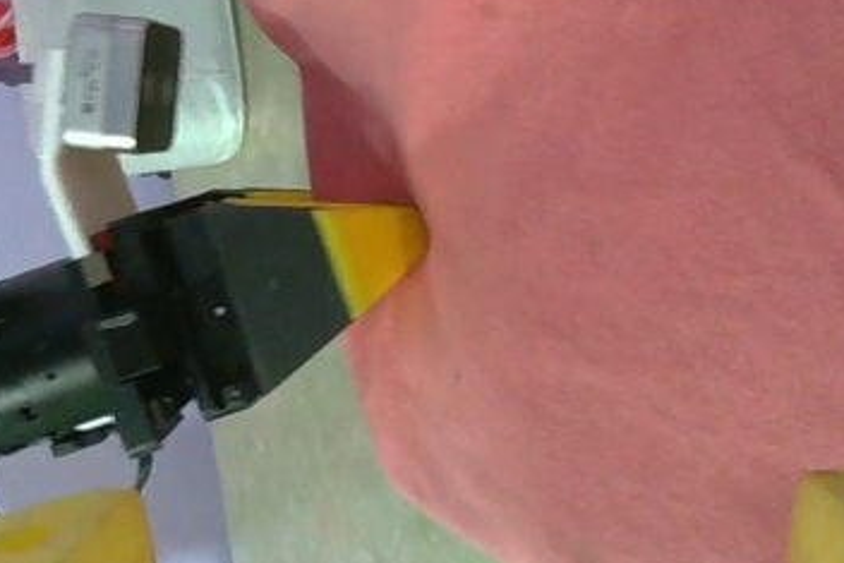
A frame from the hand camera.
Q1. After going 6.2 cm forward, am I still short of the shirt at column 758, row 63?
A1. Yes.

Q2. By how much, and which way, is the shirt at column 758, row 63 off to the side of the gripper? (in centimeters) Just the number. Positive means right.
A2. +5.1

